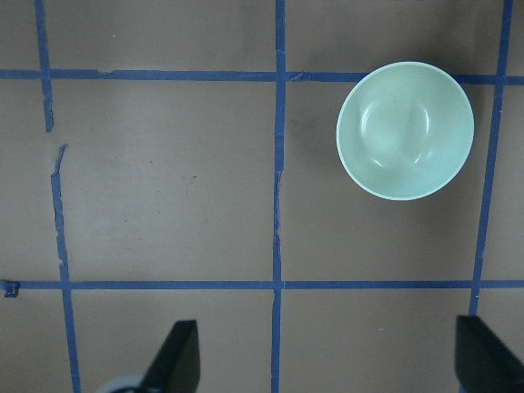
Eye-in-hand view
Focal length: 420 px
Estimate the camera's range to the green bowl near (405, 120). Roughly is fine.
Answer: about 46 centimeters
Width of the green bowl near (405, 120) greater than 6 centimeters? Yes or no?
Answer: yes
